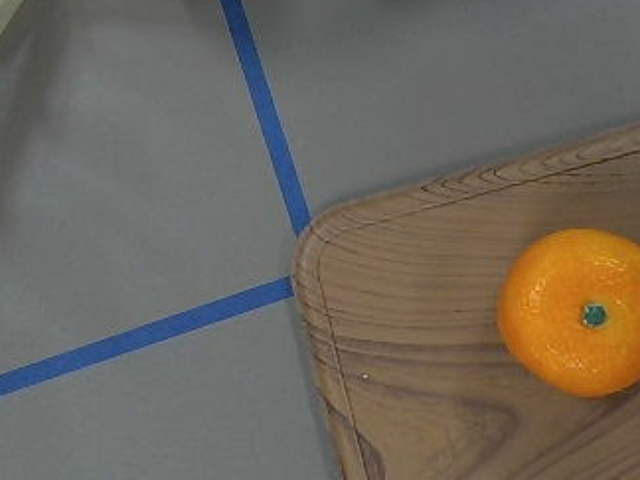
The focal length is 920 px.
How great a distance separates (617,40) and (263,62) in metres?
0.17

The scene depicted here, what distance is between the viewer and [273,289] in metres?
0.45

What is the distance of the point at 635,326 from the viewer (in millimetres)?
355

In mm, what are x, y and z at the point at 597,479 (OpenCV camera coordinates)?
(121, 104, 401)

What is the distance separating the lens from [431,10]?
44.5 centimetres

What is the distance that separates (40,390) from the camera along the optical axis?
461 mm

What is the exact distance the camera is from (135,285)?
458 mm

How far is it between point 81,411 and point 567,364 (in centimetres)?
23.3

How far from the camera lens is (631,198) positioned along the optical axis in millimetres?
410

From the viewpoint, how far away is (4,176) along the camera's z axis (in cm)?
47.4

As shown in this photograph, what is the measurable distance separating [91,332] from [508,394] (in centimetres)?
20.1

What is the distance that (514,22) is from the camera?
1.437 feet

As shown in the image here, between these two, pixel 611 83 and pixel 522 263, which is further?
pixel 611 83

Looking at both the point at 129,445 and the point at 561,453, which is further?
the point at 129,445

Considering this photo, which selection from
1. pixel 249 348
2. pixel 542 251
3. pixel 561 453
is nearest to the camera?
pixel 542 251

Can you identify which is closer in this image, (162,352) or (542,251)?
(542,251)

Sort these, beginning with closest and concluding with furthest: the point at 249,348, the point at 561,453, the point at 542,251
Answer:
the point at 542,251 < the point at 561,453 < the point at 249,348

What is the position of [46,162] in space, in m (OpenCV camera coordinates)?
(-0.137, -0.039, 0.472)

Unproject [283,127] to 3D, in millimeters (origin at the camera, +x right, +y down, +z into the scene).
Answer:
(-18, -56, 453)

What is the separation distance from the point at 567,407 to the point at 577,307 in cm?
6.6

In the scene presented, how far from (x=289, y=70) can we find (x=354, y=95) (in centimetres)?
3.6

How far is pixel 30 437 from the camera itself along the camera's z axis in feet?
1.51

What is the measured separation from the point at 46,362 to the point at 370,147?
0.19m
